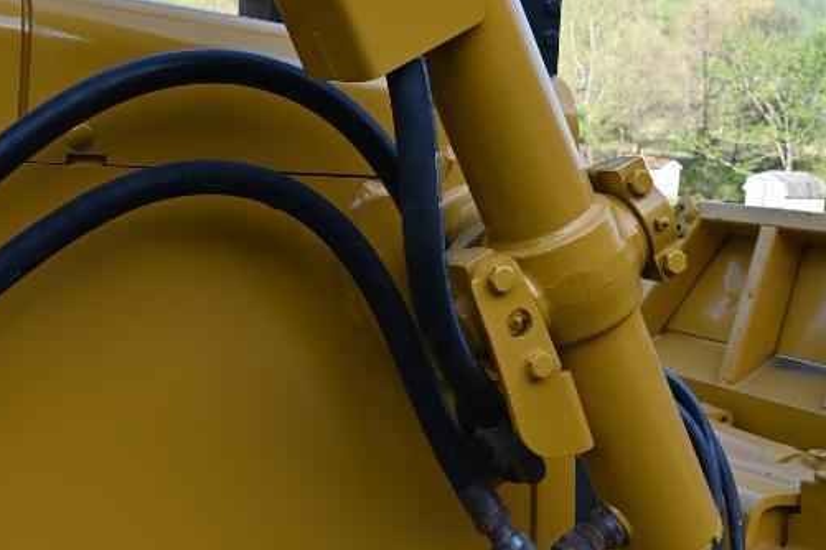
1. How wide is the black hydraulic hose @ (431, 252), so I know how far to open the claw? Report lengths in centimetres. Tell me briefly.
To grasp the black hydraulic hose @ (431, 252), the gripper must open about 4 cm.
2. How long is the steel bracket @ (523, 353), as best you can tell? Report lengths in centimetres. Tell me briefly.
The longest visible dimension of the steel bracket @ (523, 353) is 24 cm.
3. The black hydraulic hose @ (431, 252) is how far from the steel bracket @ (523, 353)? Report lengths in centimetres. Tell me briefly.
The steel bracket @ (523, 353) and the black hydraulic hose @ (431, 252) are 15 cm apart.
